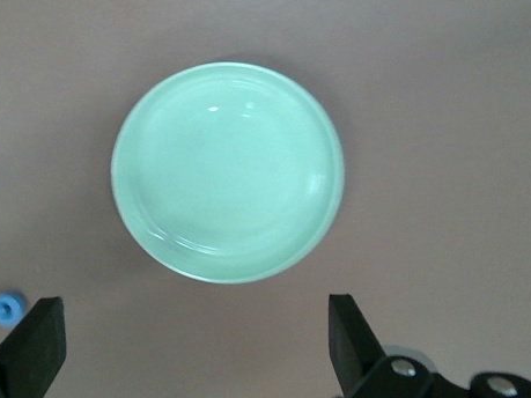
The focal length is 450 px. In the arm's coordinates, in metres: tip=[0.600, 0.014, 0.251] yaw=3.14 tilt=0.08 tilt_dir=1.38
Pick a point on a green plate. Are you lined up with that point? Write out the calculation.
Green plate: at (227, 170)
Going straight down, the gripper lands at: (215, 153)
Gap right in the image: about 0.010 m
Gap up in the image: about -0.016 m
Image right, in the arm's axes = (cos(yaw), sin(yaw)) = (cos(3.14), sin(3.14)) = (-1.000, 0.002)
Image up, in the arm's axes = (-sin(yaw), cos(yaw)) = (-0.002, -1.000)
Move = gap right * image right + gap up * image up = 0.010 * (-1.000, 0.002) + (-0.016) * (-0.002, -1.000) = (-0.010, 0.016) m
Goal = tip + move = (0.600, 0.014) + (-0.010, 0.016) = (0.590, 0.030) m
Distance to move = sqrt((-0.010)^2 + 0.016^2) = 0.019 m
Lined up (within 0.02 m)? 0.019 < 0.02, so yes
